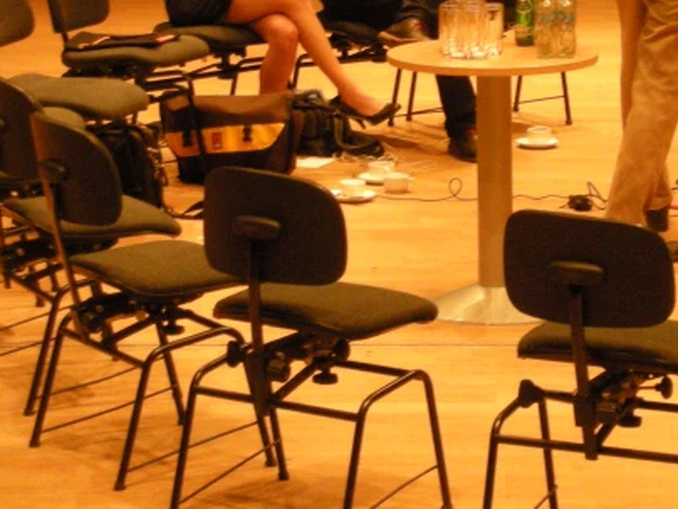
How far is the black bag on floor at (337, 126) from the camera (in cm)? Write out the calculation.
Opposite edges: (295, 148), (384, 148)
Real size: about 31.1 cm
Size in the image = 384 - 295 = 89 px
Focal length: about 3340 px
Depth = focal length * real size / size in the image = 3340 * 31.1 / 89 = 1167.1 cm
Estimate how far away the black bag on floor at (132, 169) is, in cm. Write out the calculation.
Opposite edges: (115, 121), (164, 208)
Real size: about 28.6 cm
Size in the image = sqrt((164 - 115)^2 + (208 - 121)^2) = 100 px
Depth = focal length * real size / size in the image = 3340 * 28.6 / 100 = 955.2 cm
